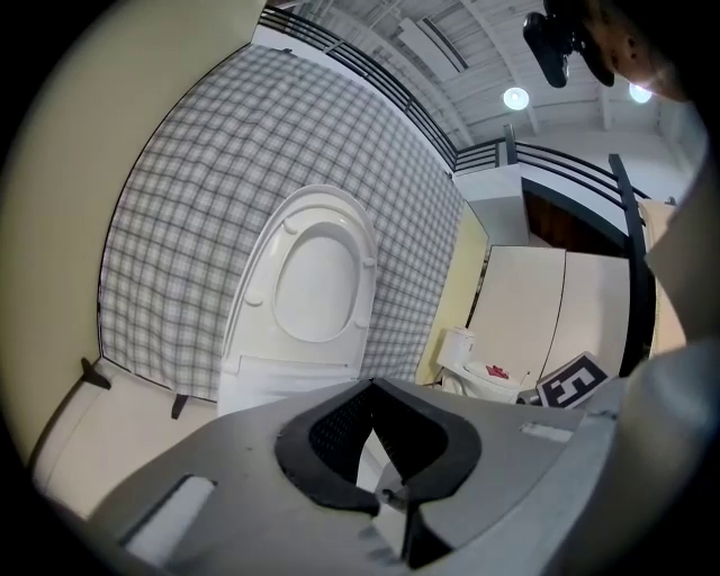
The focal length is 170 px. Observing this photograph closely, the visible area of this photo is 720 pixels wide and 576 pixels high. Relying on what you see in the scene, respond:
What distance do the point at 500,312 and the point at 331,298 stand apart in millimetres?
1800

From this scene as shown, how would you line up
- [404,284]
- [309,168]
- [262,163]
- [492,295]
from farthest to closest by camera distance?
1. [492,295]
2. [404,284]
3. [309,168]
4. [262,163]

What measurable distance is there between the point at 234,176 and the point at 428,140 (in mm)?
2807

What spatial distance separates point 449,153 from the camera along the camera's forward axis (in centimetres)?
225.4

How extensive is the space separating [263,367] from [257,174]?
65.4cm

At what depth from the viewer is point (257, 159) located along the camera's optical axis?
49.3cm

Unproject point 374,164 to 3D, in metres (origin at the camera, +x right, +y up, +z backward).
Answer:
(0.057, 0.627, -0.739)

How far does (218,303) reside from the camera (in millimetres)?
505

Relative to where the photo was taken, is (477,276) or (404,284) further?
(477,276)

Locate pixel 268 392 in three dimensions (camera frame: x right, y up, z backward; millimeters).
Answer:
(-201, -219, -304)

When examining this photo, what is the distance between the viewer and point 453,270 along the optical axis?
1.312 metres

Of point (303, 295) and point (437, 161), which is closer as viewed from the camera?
point (303, 295)

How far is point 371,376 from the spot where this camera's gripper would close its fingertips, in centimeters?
100.6

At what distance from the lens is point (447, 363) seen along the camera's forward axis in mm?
1167

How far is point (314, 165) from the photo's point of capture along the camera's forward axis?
598 millimetres

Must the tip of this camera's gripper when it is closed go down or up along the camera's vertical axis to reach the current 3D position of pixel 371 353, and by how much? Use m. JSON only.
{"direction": "down", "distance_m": 0.321}

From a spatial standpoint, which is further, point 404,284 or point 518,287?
point 518,287

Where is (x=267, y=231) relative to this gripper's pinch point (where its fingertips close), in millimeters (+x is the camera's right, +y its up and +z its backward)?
(-229, 189, -243)

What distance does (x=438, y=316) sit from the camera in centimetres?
128.4

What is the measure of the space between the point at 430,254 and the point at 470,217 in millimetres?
773

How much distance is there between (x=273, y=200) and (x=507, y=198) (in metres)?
2.574

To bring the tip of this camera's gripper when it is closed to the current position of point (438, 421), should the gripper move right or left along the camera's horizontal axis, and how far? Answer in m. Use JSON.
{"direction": "right", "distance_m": 0.021}

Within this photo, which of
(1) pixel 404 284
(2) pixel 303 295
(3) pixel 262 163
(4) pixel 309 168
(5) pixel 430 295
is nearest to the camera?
(2) pixel 303 295

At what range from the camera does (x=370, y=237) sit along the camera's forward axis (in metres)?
0.540

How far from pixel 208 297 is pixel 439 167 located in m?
1.561

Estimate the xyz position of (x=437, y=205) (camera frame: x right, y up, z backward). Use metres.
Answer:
(0.526, 0.597, -1.074)

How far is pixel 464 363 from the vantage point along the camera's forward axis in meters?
1.125
